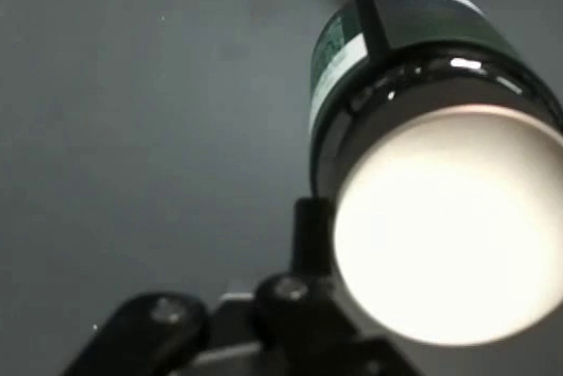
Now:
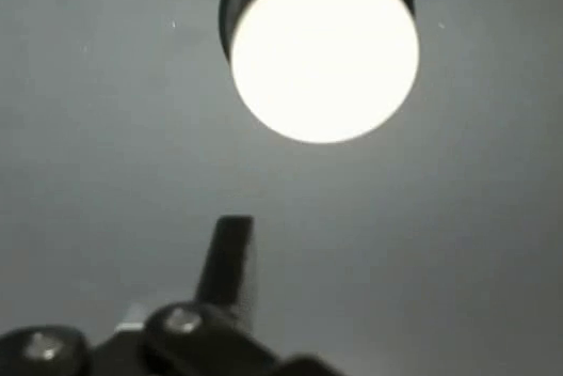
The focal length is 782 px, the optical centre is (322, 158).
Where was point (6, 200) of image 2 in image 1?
[80, 178]
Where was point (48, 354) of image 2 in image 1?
on the gripper
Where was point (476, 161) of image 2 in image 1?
hidden
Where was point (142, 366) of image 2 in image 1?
on the gripper
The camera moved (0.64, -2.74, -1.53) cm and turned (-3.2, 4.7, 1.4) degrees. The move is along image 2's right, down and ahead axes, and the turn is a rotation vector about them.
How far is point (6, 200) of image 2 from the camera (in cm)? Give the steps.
Same point in image 1: (80, 178)
Lens distortion: small
Corrected for the turn = (80, 178) rotated by (3.2, -4.7, -1.4) degrees = (8, 141)
Disparity in y = 141 - 200 = -59 px
Pixels from centre = 141 - 158 = -17 px
Depth = (focal length * move down - pixels from centre * move ahead) / disparity = (782 * (-2.74) - (-17) * (-1.53)) / (-59) = (-2142.68 - 26.01) / (-59) = -2168.69 / (-59) = 36.8 cm
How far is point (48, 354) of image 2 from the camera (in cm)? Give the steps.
Same point in image 1: it moves with the camera, so can't triangulate
Depth by eye: about 10.4 cm
